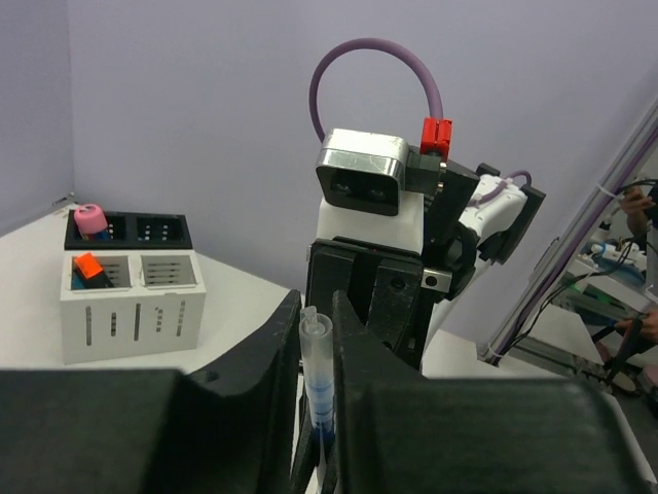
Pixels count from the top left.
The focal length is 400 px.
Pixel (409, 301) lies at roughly 19.6cm from the camera.
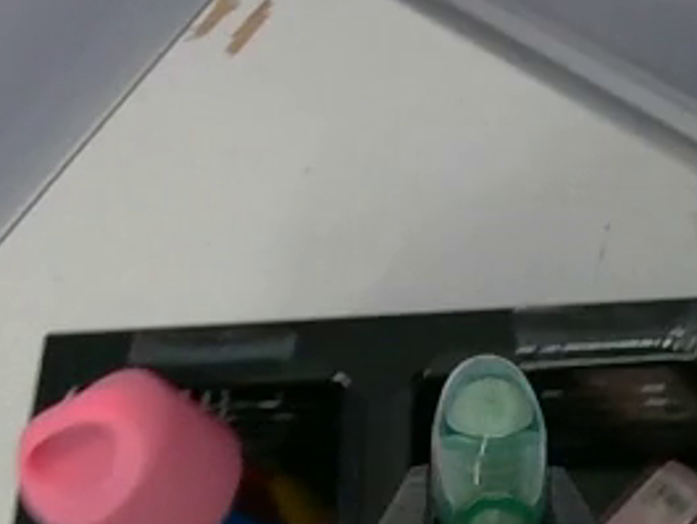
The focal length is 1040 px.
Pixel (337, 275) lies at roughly 41.6cm from the camera.
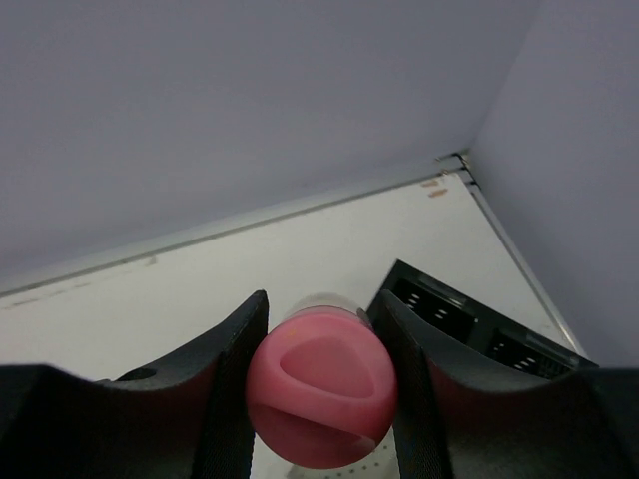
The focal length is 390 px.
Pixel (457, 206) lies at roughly 55.7cm from the camera.
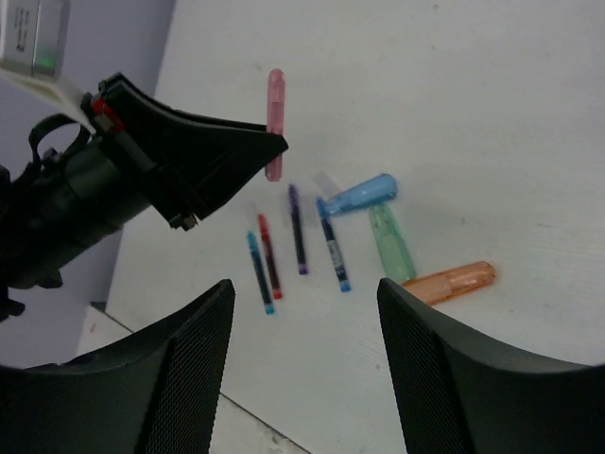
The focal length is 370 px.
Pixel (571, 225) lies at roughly 28.4cm from the camera.
